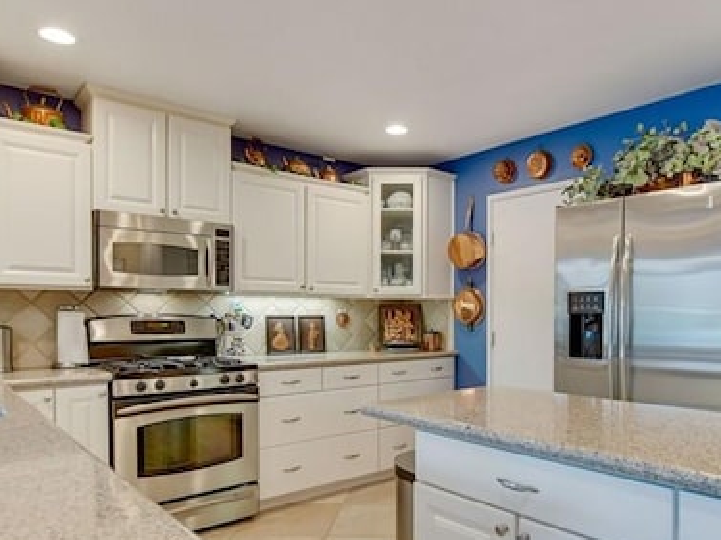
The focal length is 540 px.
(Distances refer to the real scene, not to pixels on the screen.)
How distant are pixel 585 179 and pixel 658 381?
1163mm

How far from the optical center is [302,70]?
285cm

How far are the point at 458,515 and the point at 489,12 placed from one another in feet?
6.23

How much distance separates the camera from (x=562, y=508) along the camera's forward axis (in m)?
1.18

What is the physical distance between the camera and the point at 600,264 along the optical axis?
2650 mm

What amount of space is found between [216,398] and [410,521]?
5.32 feet

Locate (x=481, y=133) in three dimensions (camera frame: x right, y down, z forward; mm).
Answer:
(855, -934, 3729)

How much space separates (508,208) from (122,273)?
100 inches

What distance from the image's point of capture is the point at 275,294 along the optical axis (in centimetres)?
386

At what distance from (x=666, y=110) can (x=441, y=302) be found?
218 centimetres

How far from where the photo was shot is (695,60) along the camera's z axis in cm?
252

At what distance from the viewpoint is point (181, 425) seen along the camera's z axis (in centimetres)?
306

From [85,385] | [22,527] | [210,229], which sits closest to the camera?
[22,527]

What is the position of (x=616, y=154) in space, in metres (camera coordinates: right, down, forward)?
(1.55, -0.69, 3.16)

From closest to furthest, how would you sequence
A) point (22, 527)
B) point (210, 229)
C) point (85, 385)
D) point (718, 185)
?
point (22, 527)
point (718, 185)
point (85, 385)
point (210, 229)

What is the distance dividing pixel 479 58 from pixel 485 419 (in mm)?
1869

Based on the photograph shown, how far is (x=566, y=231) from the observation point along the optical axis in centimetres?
283

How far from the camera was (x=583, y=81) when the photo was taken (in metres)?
2.82

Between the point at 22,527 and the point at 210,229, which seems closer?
the point at 22,527

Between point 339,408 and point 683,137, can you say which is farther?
point 339,408

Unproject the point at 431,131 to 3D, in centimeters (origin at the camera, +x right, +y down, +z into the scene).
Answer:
(50, -93, 371)

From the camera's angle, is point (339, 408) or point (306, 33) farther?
point (339, 408)

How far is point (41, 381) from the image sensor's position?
105 inches
